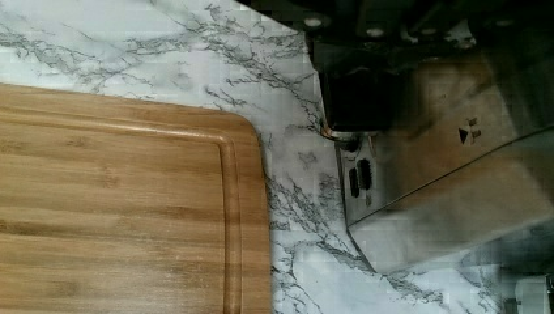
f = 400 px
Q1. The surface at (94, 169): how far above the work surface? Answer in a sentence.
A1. Its height is 1.9 cm.

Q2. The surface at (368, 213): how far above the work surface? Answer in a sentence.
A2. Its height is 5.9 cm.

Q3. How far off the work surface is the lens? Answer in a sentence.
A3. The camera is at 25.4 cm.

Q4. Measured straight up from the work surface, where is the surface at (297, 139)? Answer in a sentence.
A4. It's 0.0 cm up.

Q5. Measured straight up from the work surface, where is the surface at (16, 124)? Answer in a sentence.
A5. Its height is 1.9 cm.

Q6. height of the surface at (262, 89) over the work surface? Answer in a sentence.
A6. It's 0.0 cm up.

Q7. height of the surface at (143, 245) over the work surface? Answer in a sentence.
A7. It's 1.8 cm up.

